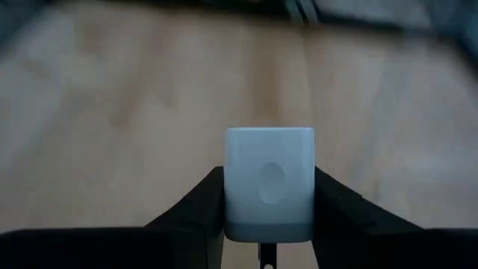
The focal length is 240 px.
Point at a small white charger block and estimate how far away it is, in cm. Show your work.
Location: (269, 167)
Edges: (269, 128), (269, 242)
Apparent span = 242 - 128 = 114 px
Real span: about 4.0 cm
Depth = focal length * real span / apparent span = 240 * 4.0 / 114 = 8.4 cm
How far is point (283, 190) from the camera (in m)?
0.08
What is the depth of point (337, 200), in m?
0.07
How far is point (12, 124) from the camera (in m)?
0.26
